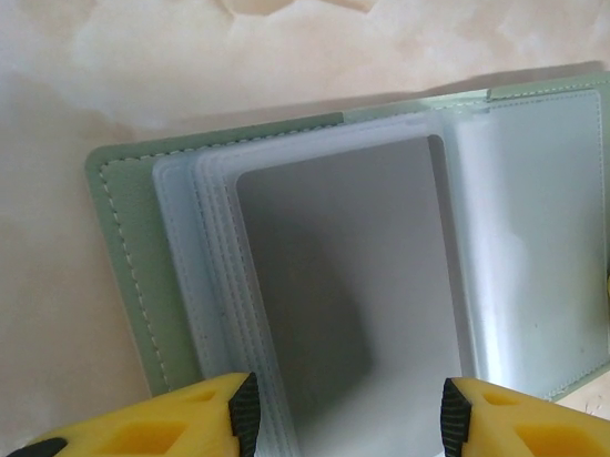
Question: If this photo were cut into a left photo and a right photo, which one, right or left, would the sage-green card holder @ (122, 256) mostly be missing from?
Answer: Right

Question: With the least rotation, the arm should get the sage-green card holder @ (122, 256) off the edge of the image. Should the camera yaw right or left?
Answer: Right

